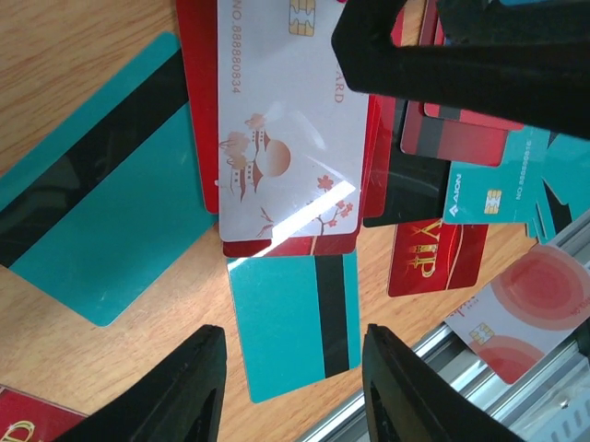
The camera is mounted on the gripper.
grip width for the red VIP card at x=437, y=255 (meters) ... 0.034
the red VIP card at x=437, y=255 camera distance (meters) ... 0.167
estimated depth of the red credit card at x=328, y=244 (meters) ... 0.141
the red VIP card at x=437, y=255–the white card at x=293, y=123 distance (meters) ... 0.094
